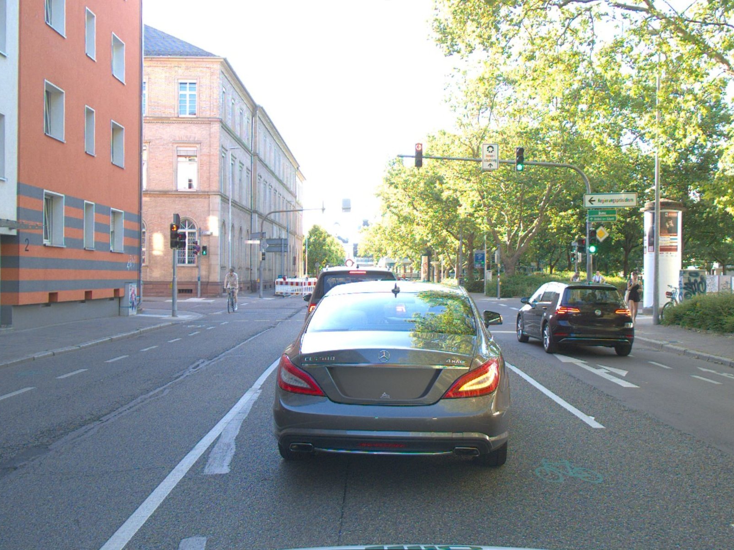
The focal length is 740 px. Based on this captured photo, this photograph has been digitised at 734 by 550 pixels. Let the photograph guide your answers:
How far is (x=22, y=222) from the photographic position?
1814 centimetres

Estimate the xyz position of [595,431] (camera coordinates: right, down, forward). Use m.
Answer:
(2.29, 1.49, 7.39)

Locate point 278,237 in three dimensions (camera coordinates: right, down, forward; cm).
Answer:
(-836, -336, 6984)

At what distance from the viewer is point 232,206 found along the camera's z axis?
4846 centimetres

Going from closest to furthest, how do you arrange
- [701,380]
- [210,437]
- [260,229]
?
[210,437]
[701,380]
[260,229]

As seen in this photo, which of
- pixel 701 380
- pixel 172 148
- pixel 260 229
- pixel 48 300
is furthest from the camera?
pixel 260 229

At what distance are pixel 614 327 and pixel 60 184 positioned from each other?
48.7ft

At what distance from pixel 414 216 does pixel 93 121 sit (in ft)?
168

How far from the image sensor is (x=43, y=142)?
756 inches

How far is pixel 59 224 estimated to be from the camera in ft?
67.7

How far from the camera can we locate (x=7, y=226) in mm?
16713

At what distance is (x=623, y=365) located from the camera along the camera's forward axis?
13233mm

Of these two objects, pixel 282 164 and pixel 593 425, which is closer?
pixel 593 425

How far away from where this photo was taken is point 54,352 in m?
14.7

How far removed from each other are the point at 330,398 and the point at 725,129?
47.8 feet

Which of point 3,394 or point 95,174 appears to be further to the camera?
point 95,174

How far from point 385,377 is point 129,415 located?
431cm

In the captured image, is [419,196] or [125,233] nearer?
[125,233]

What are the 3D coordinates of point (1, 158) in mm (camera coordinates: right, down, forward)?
(-8500, -2575, 17421)

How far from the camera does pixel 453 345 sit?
5.10 meters

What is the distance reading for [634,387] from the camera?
34.3ft

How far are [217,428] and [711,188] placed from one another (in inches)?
578

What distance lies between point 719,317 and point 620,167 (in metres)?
28.4
